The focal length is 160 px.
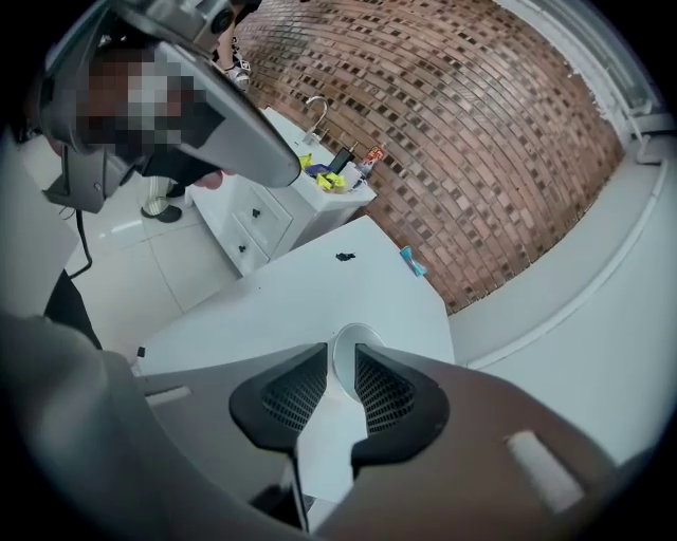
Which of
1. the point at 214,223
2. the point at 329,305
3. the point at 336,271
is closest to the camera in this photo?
the point at 329,305

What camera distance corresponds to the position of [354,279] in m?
0.353

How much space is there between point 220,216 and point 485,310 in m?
1.486

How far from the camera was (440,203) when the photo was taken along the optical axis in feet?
2.247

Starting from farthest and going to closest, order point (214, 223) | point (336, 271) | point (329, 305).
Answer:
point (214, 223) > point (336, 271) > point (329, 305)

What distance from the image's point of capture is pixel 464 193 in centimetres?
61.4

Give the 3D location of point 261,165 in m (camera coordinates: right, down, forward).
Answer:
(-0.044, -0.057, 0.075)

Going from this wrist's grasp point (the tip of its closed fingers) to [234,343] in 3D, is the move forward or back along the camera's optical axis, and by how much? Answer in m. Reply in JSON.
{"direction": "forward", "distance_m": 0.034}

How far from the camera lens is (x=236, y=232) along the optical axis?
2.191 ft

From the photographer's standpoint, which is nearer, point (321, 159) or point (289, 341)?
point (289, 341)

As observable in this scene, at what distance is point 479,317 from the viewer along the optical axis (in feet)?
2.208

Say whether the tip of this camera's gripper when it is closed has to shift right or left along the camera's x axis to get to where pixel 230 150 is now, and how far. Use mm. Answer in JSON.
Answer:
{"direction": "left", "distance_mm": 45}

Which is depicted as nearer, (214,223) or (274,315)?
(274,315)

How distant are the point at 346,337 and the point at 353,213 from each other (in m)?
0.838

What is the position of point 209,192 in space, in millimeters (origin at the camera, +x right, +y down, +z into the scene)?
(-699, -399, 667)

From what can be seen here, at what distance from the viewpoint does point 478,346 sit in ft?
1.830

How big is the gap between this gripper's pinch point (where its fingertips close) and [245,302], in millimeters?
129

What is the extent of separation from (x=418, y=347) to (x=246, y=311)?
39.5 centimetres

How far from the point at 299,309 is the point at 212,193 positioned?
87.7 cm

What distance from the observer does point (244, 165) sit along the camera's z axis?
0.226 ft

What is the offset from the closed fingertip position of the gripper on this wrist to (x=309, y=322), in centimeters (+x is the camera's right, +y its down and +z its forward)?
(-3.7, 2.7, 11.2)

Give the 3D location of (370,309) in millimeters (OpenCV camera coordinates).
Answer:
(65, 90, 329)

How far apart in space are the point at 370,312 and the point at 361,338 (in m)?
0.174

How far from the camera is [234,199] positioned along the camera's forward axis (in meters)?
0.592

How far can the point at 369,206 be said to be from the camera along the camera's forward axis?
2.767ft

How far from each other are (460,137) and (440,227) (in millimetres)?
461

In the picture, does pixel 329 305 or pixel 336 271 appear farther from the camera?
pixel 336 271
